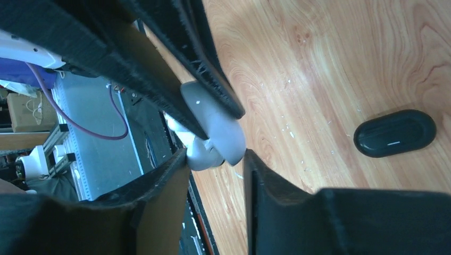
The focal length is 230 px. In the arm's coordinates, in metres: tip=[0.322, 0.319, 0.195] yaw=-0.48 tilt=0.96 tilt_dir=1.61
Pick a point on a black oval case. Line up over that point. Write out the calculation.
Black oval case: pixel (401, 132)
Where the gripper would land: (301, 129)
Offset right in the picture ~ 0.103 m
Offset up in the picture ~ 0.004 m
Picture right, in the arm's axes = (cos(yaw), sin(yaw)) = (cos(-0.48), sin(-0.48)) = (0.887, -0.462)
Picture up, in the arm's axes = (-sin(yaw), cos(yaw)) = (0.462, 0.887)
Move = offset right * picture right + offset up * picture up = 0.103 * (0.887, -0.462) + 0.004 * (0.462, 0.887) = (0.093, -0.044) m
Goal = tip + move = (0.322, 0.319) + (0.093, -0.044) = (0.415, 0.275) m
Length of the move = sqrt(0.093**2 + (-0.044)**2) = 0.103 m
Lined up before the move (within 0.02 m)? 0.103 >= 0.02, so no
